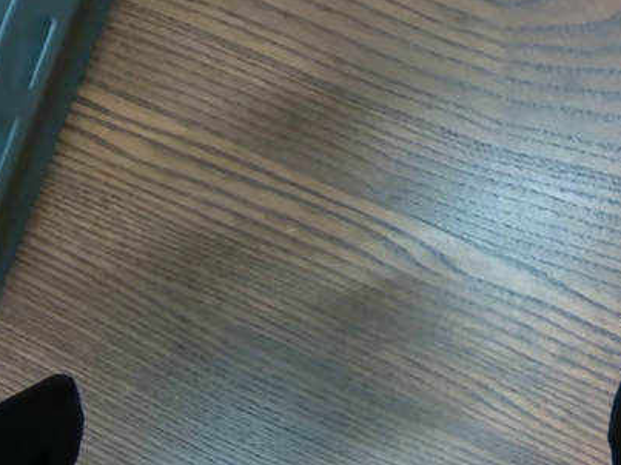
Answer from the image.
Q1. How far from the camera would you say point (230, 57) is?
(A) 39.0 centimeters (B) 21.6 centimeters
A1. B

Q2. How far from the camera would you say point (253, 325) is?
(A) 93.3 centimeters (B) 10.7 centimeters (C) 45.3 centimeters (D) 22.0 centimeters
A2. D

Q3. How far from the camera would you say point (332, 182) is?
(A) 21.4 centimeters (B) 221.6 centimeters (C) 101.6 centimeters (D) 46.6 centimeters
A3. A

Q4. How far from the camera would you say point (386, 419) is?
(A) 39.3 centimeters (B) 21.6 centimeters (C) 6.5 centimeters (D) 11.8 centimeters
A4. B

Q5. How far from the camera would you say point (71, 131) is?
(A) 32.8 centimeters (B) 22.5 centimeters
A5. B

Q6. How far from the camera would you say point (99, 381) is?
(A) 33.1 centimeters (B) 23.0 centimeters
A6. B

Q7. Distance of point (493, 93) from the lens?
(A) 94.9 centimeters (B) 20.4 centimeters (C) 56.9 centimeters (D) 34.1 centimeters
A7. B

